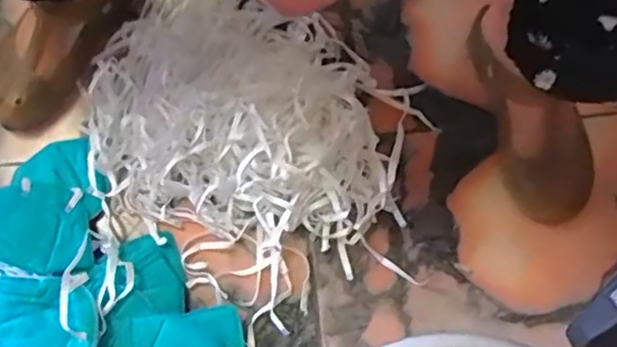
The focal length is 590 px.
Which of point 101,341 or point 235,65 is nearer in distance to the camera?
point 101,341

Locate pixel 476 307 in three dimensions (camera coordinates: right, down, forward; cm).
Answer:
(18.0, 14.6, 65.2)

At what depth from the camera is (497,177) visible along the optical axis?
676 millimetres

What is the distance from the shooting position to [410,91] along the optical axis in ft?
2.284

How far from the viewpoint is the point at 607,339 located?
27.6 cm

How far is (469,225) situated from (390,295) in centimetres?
11.6

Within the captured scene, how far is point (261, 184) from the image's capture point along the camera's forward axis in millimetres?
630

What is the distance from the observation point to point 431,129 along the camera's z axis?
27.49 inches

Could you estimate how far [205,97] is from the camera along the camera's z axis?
24.88 inches

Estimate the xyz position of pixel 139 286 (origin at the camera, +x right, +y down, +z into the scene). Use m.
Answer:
(-0.176, 0.117, 0.595)

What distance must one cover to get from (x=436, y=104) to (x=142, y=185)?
0.348 meters

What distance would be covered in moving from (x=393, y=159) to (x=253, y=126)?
163 mm

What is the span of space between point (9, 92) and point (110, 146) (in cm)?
12.3

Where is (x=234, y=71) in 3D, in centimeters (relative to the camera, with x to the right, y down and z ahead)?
(-8.3, -11.2, 65.8)

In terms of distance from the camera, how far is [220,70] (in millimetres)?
653

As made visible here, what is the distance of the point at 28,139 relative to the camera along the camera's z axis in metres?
0.665

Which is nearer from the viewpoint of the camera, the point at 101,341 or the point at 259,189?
the point at 101,341

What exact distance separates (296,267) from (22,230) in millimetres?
291

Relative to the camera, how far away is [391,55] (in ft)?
2.393

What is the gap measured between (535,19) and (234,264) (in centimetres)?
38.0

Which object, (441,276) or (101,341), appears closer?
(101,341)
